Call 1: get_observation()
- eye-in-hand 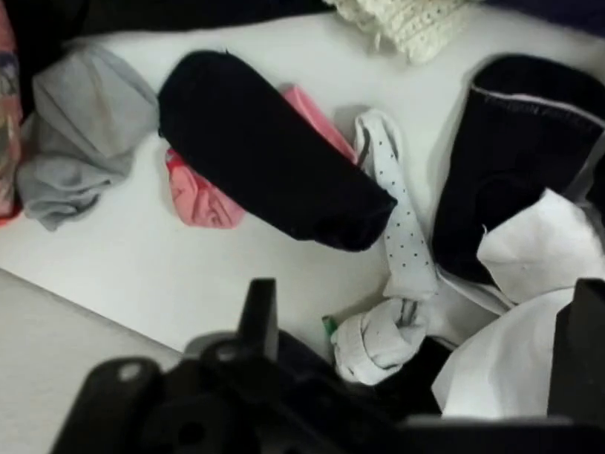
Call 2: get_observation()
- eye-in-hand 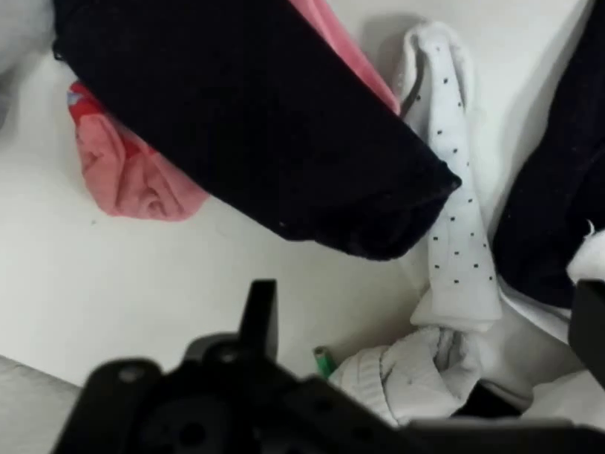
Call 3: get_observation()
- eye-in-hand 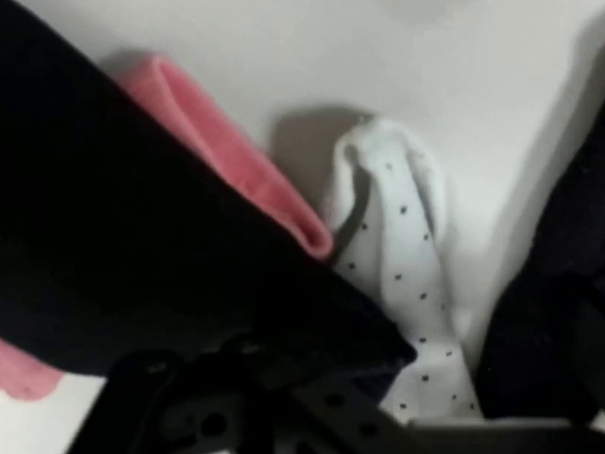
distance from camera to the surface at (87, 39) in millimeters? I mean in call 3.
Somewhere near 136 millimetres.
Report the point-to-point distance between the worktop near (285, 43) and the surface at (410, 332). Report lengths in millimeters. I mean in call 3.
Straight line: 84 millimetres.
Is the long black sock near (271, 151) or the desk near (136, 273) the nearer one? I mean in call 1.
The long black sock, I think.
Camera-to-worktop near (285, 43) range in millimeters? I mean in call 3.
Its depth is about 135 millimetres.
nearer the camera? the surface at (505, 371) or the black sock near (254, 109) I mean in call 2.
That's the black sock near (254, 109).
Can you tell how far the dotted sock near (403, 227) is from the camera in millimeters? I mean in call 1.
I'd say 380 millimetres.
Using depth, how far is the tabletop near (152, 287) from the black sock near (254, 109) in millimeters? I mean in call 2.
About 134 millimetres.
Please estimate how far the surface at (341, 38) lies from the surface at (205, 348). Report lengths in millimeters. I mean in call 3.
Best guess: 89 millimetres.
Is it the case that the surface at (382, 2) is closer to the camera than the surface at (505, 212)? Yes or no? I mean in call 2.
yes
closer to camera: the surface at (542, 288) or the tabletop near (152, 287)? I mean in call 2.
Closer: the surface at (542, 288)
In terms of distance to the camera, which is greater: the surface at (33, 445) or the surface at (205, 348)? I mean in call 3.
The surface at (33, 445) is further.
